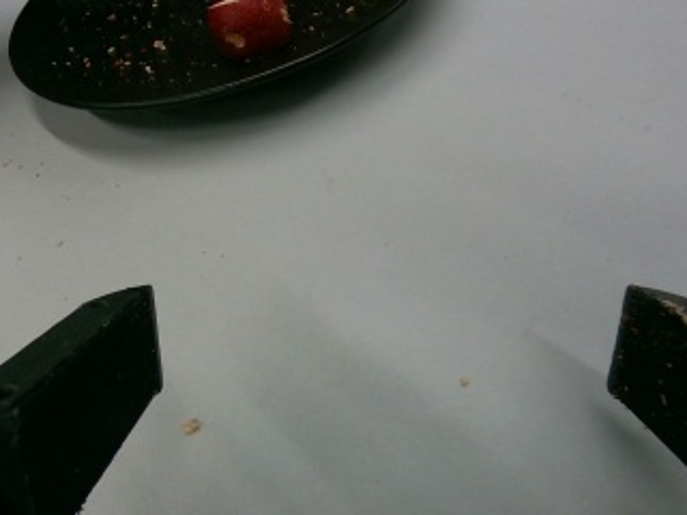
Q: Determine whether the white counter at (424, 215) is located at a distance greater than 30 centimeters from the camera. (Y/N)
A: N
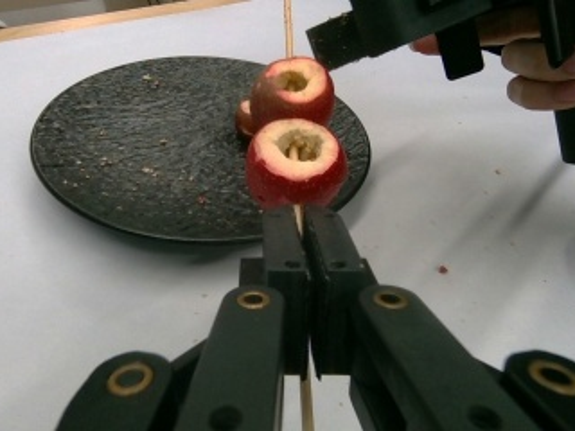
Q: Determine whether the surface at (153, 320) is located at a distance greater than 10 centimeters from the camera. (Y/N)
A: Y
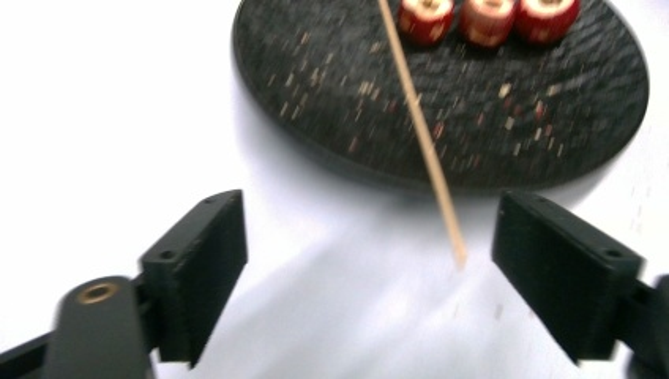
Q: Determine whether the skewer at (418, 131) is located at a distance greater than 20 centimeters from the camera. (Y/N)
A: N
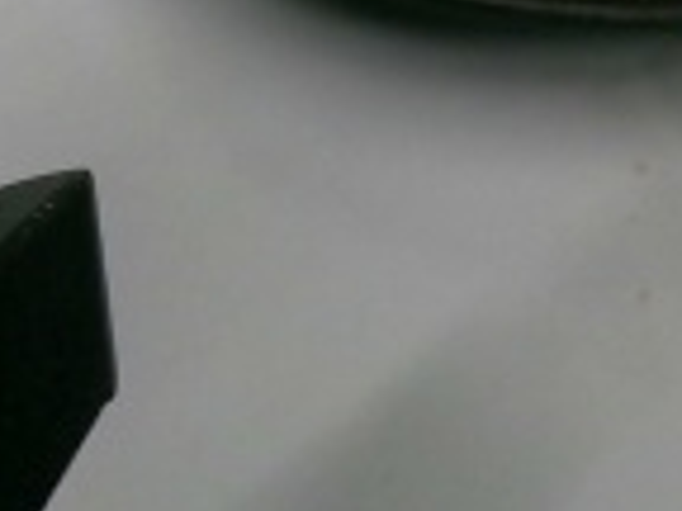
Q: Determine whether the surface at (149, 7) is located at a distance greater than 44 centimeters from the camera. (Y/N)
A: N
